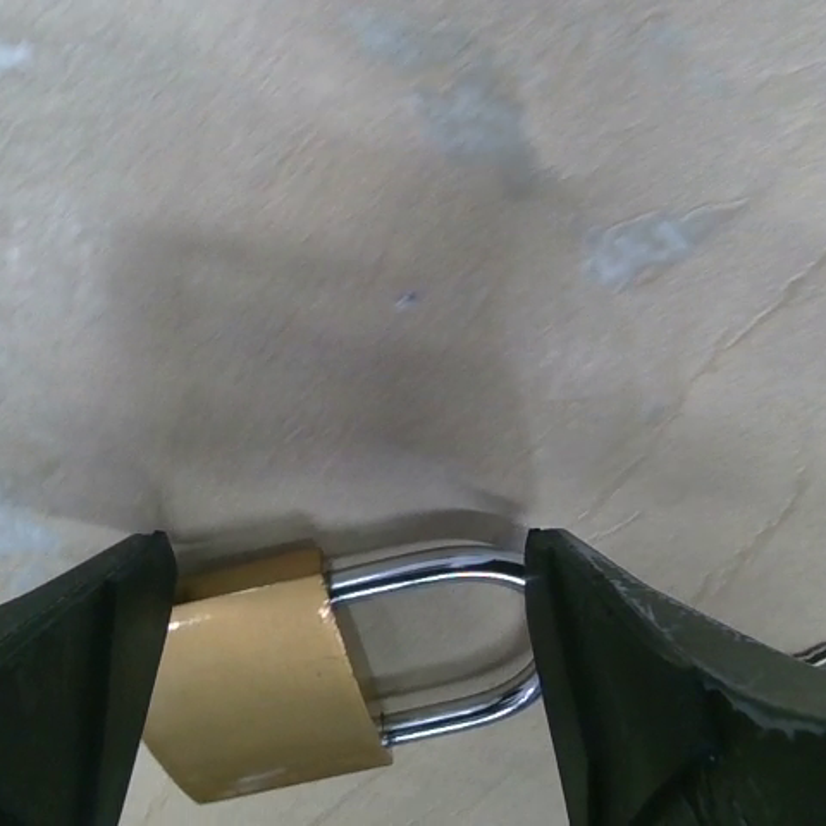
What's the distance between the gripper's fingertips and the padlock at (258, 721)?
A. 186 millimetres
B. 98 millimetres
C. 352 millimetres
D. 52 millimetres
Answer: D.
